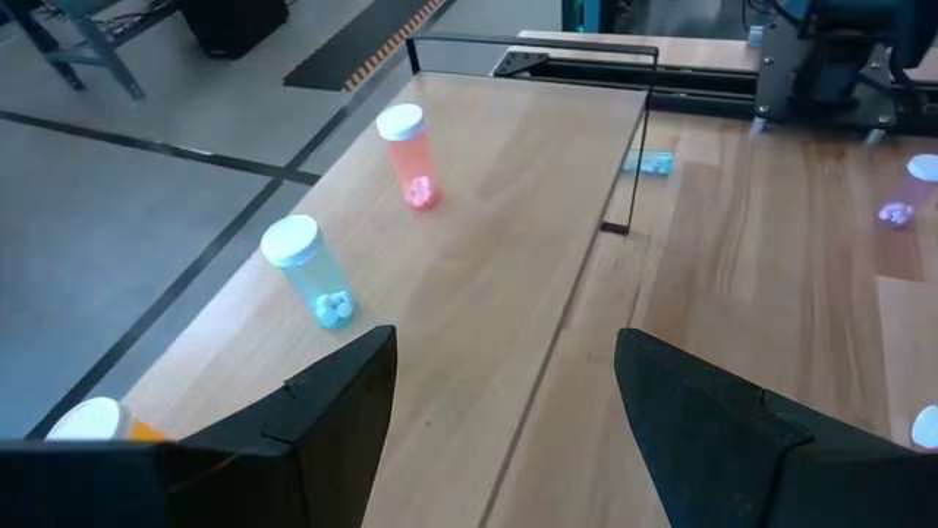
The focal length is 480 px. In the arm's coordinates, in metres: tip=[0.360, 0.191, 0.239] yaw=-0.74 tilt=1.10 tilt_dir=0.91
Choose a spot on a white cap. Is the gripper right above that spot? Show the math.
White cap: pixel (402, 123)
Where the gripper would land: (542, 492)
Offset right in the image ≈ -0.056 m
Offset up in the image ≈ 0.175 m
Image right, in the arm's axes = (cos(yaw), sin(yaw)) = (cos(-0.74), sin(-0.74)) = (0.738, -0.674)
Image up, in the arm's axes = (-sin(yaw), cos(yaw)) = (0.674, 0.738)
Move = offset right * image right + offset up * image up = -0.056 * (0.738, -0.674) + 0.175 * (0.674, 0.738) = (0.077, 0.167) m
Goal = tip + move = (0.360, 0.191) + (0.077, 0.167) = (0.437, 0.358) m
Length of the move = sqrt(0.077^2 + 0.167^2) = 0.184 m
Lined up (within 0.02 m)? 0.184 >= 0.02, so no
